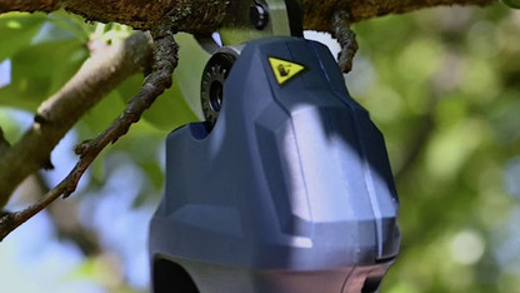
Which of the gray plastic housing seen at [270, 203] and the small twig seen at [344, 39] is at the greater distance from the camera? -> The small twig.
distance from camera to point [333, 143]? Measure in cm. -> 45.3cm.
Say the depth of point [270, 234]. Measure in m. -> 0.449m.
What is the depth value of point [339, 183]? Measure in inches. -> 17.7in.
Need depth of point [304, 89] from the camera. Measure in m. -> 0.462m.
